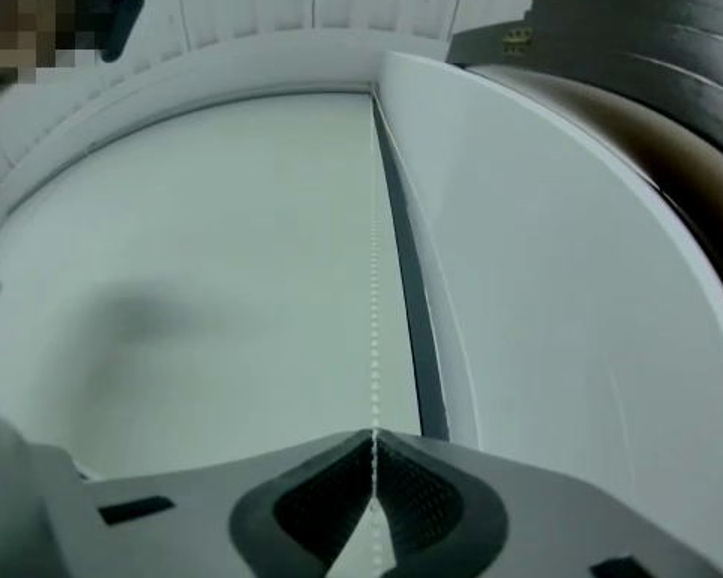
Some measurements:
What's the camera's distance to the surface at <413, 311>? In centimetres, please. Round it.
31 cm
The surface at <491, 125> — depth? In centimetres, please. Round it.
16 cm
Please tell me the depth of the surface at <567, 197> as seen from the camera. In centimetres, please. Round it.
10 cm
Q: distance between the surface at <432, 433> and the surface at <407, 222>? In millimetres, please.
346 mm
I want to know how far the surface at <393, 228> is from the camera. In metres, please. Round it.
0.40 m
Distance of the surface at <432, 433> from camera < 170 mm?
no
